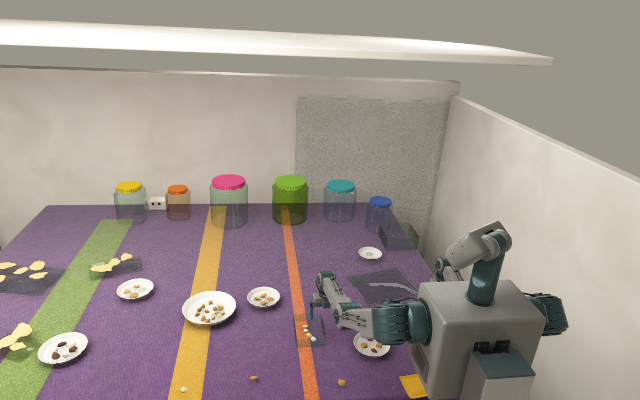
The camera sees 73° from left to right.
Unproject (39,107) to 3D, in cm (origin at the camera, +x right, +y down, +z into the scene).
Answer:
(-199.5, -65.8, 310.4)

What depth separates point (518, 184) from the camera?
2.596 meters

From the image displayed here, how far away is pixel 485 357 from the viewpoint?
3.681ft

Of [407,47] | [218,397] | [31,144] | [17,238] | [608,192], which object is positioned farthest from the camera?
[31,144]

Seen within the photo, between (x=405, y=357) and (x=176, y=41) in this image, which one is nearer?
(x=405, y=357)

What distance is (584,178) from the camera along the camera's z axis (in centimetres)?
207.5

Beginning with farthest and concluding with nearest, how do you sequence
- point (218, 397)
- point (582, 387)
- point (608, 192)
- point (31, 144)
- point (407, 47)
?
point (31, 144) → point (407, 47) → point (582, 387) → point (608, 192) → point (218, 397)

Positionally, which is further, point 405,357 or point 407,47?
point 407,47

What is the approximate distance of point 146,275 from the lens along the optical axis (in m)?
2.467

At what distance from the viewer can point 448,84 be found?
344.5cm

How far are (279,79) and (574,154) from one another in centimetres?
202.3

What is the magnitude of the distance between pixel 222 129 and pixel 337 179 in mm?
963

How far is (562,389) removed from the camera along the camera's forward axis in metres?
2.237

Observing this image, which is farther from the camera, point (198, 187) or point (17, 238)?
point (198, 187)

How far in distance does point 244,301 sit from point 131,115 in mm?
1775

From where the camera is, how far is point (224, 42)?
2.200m

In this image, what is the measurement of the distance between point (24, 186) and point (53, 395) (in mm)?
2193

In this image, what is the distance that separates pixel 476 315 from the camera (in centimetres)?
114.8

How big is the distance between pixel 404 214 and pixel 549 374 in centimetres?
178.5

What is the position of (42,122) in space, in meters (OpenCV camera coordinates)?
(-2.001, -0.559, 3.148)

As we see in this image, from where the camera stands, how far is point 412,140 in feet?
11.732

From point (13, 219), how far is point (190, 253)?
1752 mm

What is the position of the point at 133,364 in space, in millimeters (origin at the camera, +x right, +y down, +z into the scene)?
(-798, 704, 1867)
